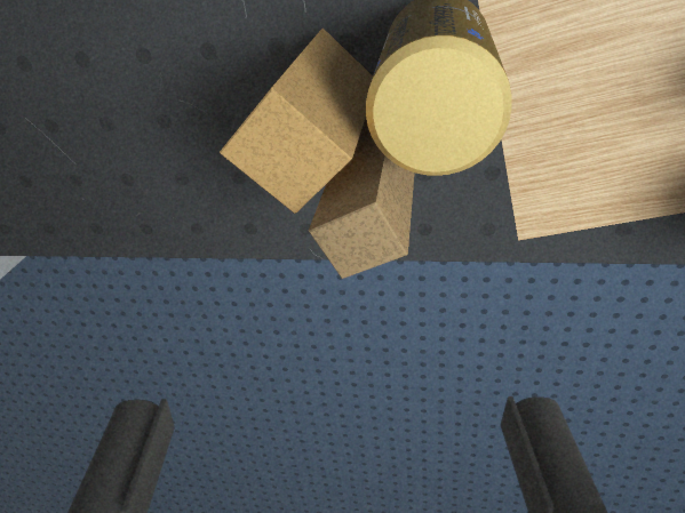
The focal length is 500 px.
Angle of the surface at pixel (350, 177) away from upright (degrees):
0
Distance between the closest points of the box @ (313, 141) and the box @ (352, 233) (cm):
0.6
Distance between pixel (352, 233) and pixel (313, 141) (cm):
4.8
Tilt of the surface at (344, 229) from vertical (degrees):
90
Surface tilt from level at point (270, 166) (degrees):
0
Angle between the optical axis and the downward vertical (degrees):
38
